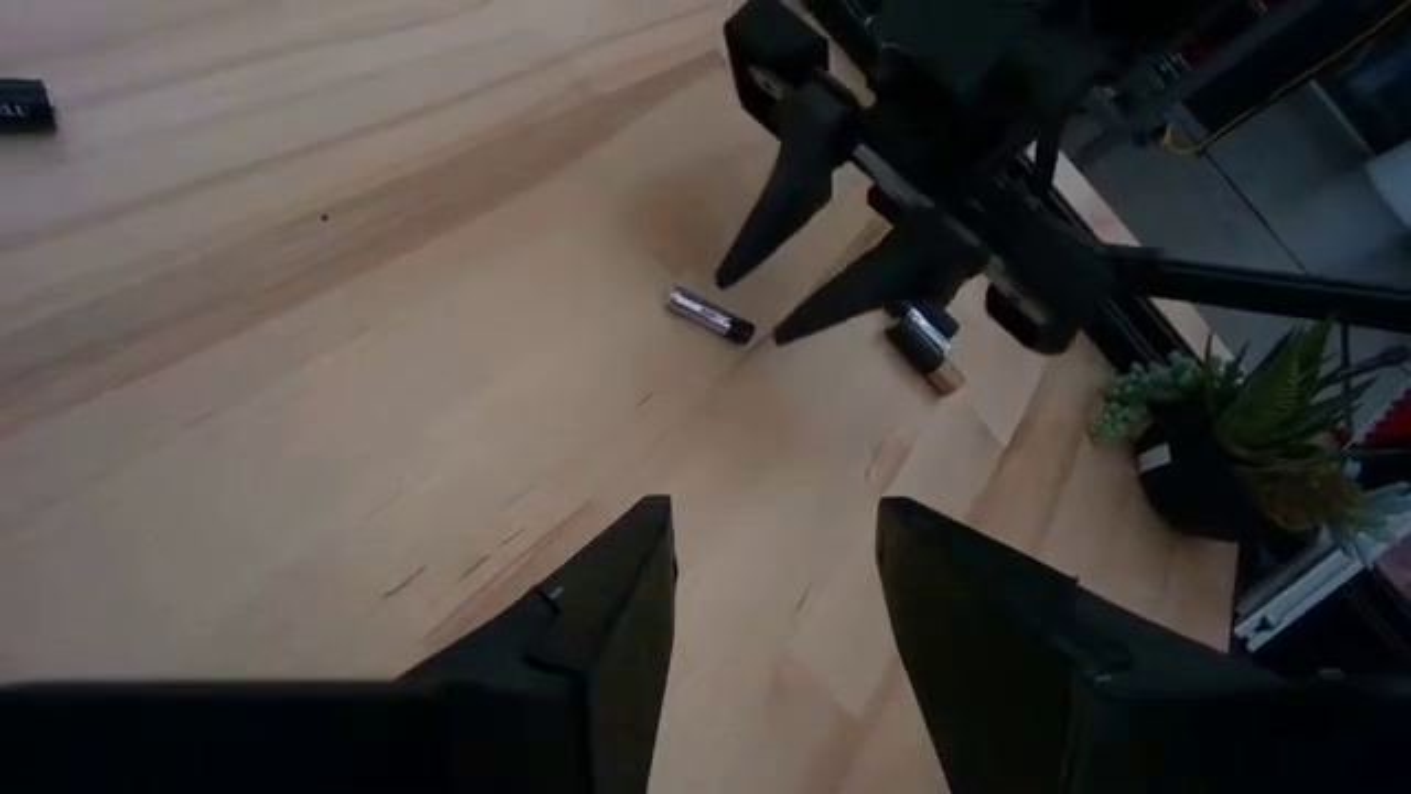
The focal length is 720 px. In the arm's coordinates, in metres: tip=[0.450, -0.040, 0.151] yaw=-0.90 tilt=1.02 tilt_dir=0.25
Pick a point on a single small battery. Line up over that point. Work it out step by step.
Single small battery: pixel (711, 314)
Going straight down, the gripper lands at: (475, 675)
Error right in the picture: about 0.073 m
Error up in the picture: about 0.158 m
Picture right, in the arm's axes = (cos(yaw), sin(yaw)) = (cos(-0.90), sin(-0.90)) = (0.622, -0.783)
Picture up, in the arm's axes = (-sin(yaw), cos(yaw)) = (0.783, 0.622)
Move = error right * picture right + error up * picture up = 0.073 * (0.622, -0.783) + 0.158 * (0.783, 0.622) = (0.169, 0.041) m
Goal = tip + move = (0.450, -0.040) + (0.169, 0.041) = (0.619, 0.001) m
Distance to move = sqrt(0.169^2 + 0.041^2) = 0.174 m
Lined up before the move (within 0.02 m)? 0.174 >= 0.02, so no
